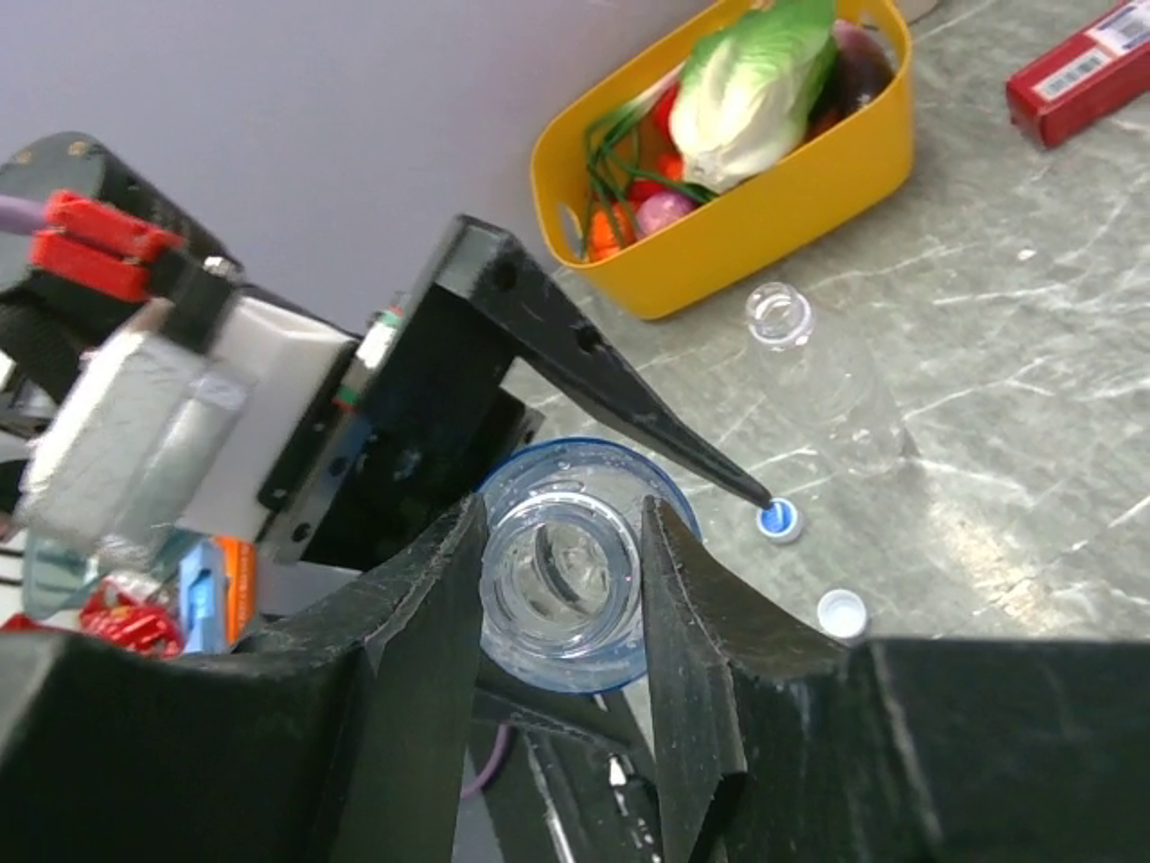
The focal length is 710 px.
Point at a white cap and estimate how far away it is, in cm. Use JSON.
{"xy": [845, 619], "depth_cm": 47.3}
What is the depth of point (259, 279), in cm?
67.9
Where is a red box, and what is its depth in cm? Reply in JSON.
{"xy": [1080, 81], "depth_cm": 49.8}
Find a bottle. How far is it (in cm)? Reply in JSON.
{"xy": [823, 378], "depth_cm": 38.6}
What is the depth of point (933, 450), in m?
0.49
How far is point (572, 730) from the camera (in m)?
0.21
